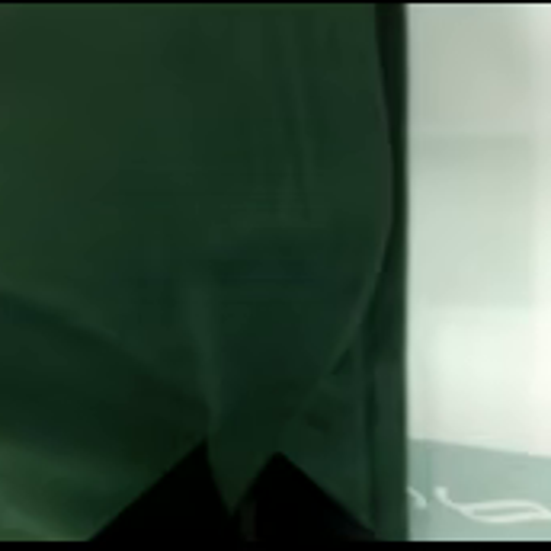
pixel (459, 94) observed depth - 0.165m
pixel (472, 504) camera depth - 0.214m
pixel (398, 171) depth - 0.177m
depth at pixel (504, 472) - 0.204m
